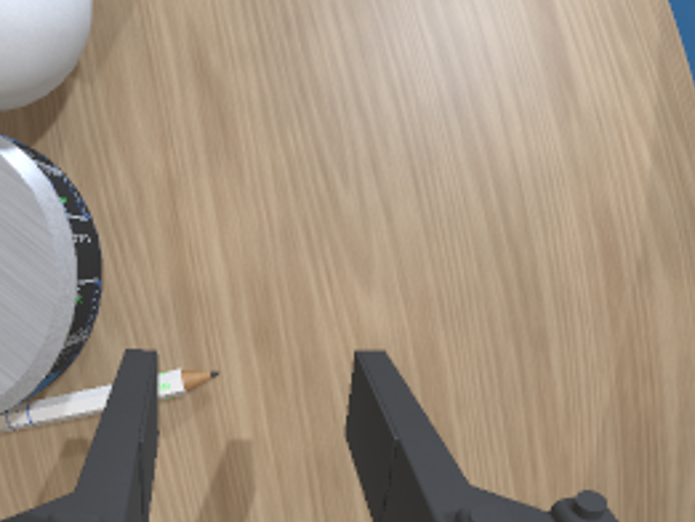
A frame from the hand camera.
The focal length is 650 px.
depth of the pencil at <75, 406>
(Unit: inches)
6.9 inches
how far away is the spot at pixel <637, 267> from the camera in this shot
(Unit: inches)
8.0 inches
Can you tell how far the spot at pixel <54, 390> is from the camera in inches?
7.2 inches
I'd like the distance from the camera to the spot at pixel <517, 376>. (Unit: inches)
7.8 inches
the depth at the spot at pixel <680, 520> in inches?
8.2 inches
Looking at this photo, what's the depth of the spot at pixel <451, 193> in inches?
7.7 inches
